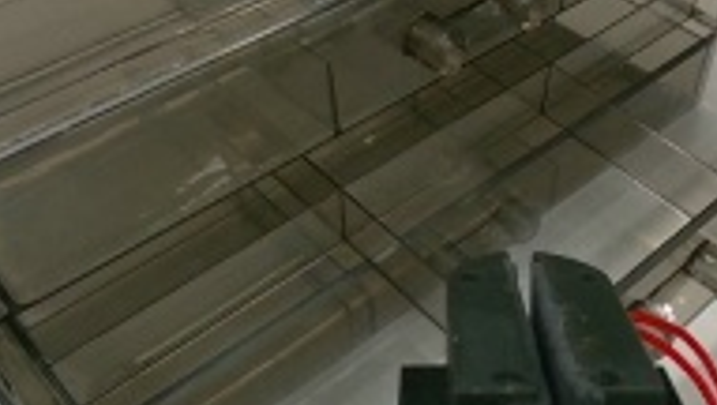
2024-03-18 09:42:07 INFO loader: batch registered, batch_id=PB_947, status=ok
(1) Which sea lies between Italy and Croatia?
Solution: The Adriatic Sea
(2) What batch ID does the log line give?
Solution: The batch ID is PB_947.
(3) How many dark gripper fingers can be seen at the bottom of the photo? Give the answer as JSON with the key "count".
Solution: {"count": 2}
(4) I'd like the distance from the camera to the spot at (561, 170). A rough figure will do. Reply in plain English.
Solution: Roughly 27 cm.
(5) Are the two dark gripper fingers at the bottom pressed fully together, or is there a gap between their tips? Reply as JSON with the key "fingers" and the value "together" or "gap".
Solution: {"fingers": "gap"}
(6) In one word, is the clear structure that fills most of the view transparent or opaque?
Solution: Transparent
